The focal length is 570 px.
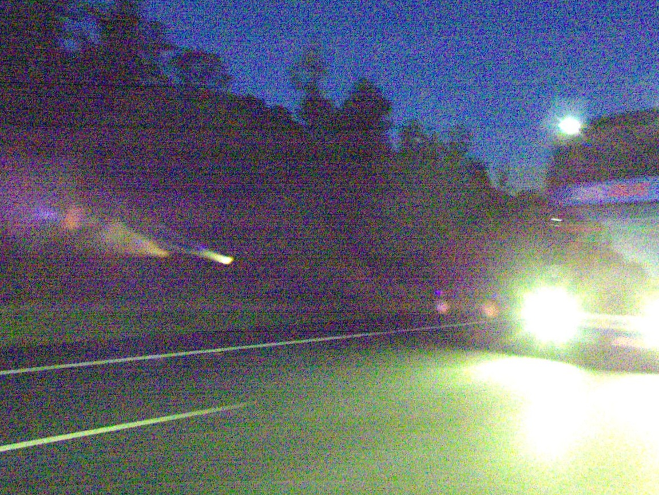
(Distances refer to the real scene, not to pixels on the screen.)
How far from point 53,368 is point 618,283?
881 cm

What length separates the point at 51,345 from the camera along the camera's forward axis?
10967mm

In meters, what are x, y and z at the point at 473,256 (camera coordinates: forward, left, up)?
(30.17, -7.60, -0.49)

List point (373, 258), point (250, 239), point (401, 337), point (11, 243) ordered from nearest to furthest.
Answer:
point (401, 337) → point (11, 243) → point (250, 239) → point (373, 258)

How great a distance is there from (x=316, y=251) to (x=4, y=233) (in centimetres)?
1142

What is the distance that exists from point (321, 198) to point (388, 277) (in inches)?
253

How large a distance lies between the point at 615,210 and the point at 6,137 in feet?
73.5

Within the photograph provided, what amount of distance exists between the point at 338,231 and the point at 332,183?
237 cm

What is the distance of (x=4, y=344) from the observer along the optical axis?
1175cm

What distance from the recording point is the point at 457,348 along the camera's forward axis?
10.7m

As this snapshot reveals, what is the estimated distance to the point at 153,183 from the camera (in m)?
24.9

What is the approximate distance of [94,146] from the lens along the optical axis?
2360cm

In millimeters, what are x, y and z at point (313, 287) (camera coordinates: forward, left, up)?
(20623, 589, -1392)

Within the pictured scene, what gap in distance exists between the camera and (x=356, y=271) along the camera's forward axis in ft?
77.0

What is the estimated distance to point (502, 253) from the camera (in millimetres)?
31127

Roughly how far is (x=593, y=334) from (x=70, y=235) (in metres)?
15.0

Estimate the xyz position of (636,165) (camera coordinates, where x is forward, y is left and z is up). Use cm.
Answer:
(1076, -572, 147)

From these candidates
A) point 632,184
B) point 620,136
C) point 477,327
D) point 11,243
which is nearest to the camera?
point 632,184

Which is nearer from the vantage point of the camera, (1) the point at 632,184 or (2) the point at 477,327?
(1) the point at 632,184

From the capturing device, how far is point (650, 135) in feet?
34.7

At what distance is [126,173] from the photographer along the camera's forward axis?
75.4 feet

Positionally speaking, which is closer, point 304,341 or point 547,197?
point 547,197

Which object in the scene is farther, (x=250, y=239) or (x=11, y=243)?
(x=250, y=239)
